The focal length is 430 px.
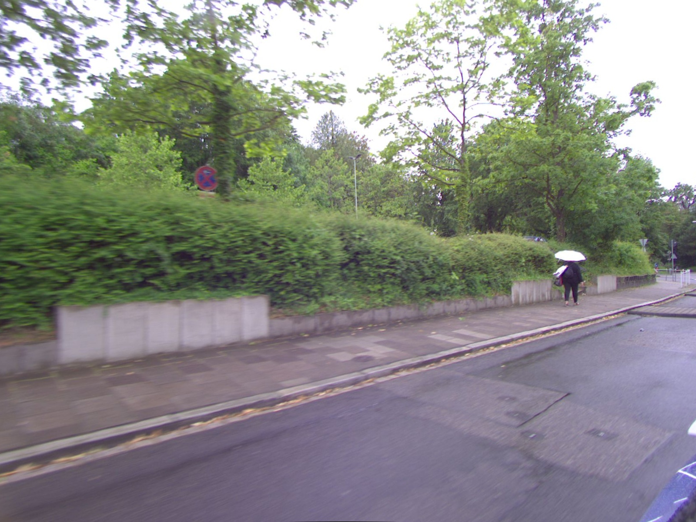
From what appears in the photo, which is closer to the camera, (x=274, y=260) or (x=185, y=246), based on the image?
(x=185, y=246)

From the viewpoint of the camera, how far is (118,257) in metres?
5.91

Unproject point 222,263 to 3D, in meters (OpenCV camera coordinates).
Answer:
(-2.01, 0.04, 6.87)

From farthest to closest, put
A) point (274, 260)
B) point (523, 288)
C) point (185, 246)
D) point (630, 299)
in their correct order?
point (630, 299) → point (523, 288) → point (274, 260) → point (185, 246)

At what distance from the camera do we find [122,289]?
5875mm

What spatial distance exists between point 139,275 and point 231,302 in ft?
4.57

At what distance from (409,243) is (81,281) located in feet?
22.2

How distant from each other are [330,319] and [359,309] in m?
0.79

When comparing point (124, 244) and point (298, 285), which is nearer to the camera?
point (124, 244)

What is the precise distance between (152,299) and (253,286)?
1783 millimetres

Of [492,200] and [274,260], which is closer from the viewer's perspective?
[274,260]

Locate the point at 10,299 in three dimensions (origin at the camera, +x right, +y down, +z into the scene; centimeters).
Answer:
(-404, 45, 514)

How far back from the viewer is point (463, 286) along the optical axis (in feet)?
35.4

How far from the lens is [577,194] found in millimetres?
18949

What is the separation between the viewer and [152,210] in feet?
20.4

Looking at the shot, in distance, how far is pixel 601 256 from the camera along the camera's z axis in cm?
2125

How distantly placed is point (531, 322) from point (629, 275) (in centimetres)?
1600

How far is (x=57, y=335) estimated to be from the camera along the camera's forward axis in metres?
5.31

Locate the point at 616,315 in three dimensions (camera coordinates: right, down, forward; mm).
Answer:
(7476, 1449, 12122)

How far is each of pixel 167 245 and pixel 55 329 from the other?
1.73 m

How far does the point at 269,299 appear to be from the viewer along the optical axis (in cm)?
733

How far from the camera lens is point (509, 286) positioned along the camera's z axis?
13139mm

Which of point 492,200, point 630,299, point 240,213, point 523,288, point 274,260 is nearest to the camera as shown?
point 240,213
